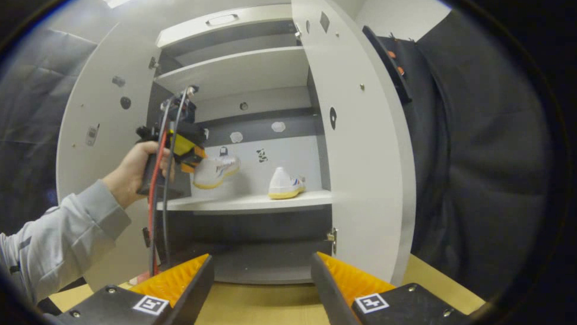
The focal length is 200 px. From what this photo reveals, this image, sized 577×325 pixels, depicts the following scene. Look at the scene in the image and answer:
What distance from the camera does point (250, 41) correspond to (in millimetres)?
566

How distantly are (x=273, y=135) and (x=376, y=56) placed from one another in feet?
1.795

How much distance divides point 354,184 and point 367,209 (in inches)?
2.01

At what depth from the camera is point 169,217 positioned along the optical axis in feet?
1.592

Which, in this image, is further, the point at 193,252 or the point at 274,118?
the point at 274,118

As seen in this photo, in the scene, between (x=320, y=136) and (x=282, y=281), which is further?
(x=320, y=136)

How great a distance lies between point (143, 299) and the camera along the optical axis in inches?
1.84

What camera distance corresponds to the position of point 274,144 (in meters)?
0.678

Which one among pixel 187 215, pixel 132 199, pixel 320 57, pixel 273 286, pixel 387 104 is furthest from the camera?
pixel 187 215

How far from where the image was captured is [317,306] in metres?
0.368

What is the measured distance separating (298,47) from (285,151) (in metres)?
0.400

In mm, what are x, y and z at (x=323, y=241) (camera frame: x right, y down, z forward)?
(126, 295, 581)

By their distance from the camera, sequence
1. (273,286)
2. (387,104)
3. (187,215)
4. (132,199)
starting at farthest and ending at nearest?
(187,215) → (273,286) → (132,199) → (387,104)

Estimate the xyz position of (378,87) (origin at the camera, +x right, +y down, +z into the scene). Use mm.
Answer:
(86, -81, 153)

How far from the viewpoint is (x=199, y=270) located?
0.101 metres

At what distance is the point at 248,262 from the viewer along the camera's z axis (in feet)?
1.485

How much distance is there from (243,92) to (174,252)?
70.5 cm

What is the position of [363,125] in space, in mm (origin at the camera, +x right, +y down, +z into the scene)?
(87, -50, 204)

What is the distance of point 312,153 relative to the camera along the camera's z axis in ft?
2.208

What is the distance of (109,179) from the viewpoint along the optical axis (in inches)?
7.69

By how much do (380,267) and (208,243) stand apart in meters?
0.613

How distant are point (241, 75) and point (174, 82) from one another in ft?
0.770

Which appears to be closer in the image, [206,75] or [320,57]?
[320,57]
